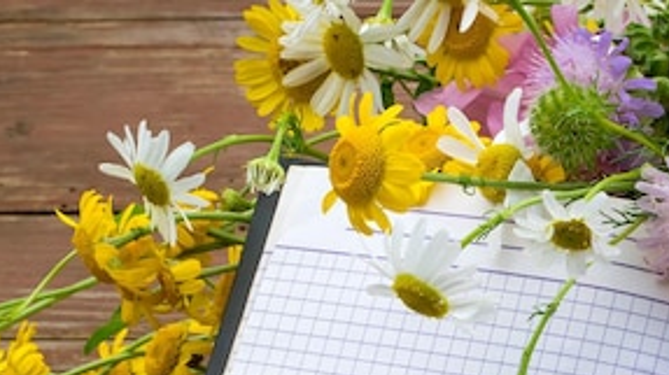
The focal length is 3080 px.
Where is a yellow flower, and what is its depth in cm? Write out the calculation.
Pixel: (374, 168)
Opposite edges: (367, 96), (385, 231)
Size in the image = √((385 - 367)² + (231 - 96)²) = 136 px
Actual size ≈ 3.3 cm
Distance = focal length × actual size / size in the image = 3080 × 3.3 / 136 = 74.7 cm
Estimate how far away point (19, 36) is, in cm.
98.4
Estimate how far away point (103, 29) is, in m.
0.981
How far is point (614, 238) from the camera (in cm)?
75.8
